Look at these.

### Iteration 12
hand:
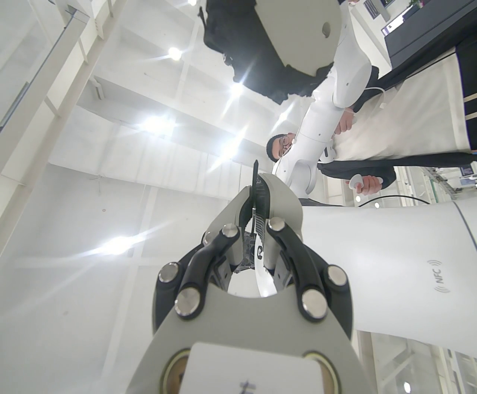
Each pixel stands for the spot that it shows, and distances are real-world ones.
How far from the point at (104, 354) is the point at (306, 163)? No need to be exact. 5.1 m

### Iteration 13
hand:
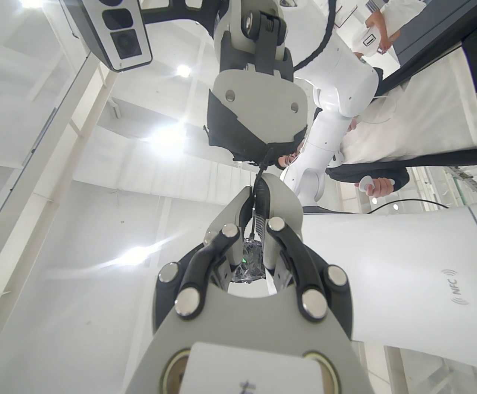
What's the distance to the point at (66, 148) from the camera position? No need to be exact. 3.9 m
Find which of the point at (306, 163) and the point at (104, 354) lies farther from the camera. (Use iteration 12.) the point at (104, 354)
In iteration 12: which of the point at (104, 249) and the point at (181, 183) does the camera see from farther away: the point at (181, 183)
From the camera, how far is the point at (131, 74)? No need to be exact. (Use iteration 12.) 4.3 m
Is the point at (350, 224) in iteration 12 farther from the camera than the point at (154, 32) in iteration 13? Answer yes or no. no
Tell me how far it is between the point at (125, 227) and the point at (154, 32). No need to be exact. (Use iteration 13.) 5.4 m
